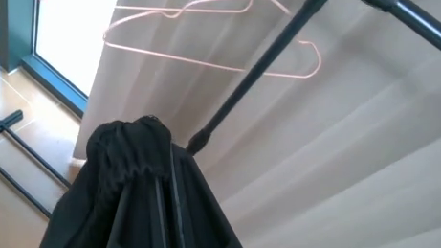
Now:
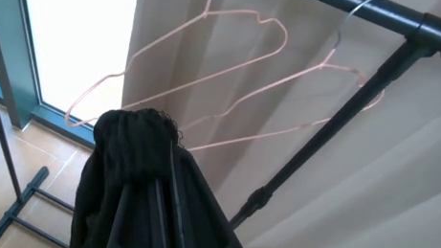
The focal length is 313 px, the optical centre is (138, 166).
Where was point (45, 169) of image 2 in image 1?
[20, 112]
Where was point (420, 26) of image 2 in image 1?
out of view
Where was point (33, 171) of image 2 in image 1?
[7, 111]
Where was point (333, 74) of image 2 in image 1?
[288, 48]
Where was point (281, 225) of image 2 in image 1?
[223, 207]
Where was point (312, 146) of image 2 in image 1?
[246, 81]
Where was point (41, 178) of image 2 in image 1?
[13, 120]
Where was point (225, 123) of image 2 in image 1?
[192, 89]
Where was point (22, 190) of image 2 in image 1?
out of view
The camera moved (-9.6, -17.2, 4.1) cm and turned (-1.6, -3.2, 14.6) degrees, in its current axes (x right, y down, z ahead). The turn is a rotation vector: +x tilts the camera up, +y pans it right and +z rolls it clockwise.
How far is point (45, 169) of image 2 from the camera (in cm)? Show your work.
Same point in image 1: (20, 112)
Lens distortion: small
With the camera's turn undone = (20, 112) rotated by (1.6, 3.2, -14.6) degrees = (28, 133)
Parallax in y = 133 - 169 = -36 px
Pixels from centre = 133 - 166 = -33 px
Depth = (focal length × move down - pixels from centre × move ahead) / parallax = (313 × (-17.2) - (-33) × 4.1) / (-36) = (-5383.6 - (-135.3)) / (-36) = -5248.3 / (-36) = 145.8 cm
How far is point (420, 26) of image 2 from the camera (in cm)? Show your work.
Same point in image 1: out of view, so can't triangulate
Estimated depth ≈ 31.2 cm
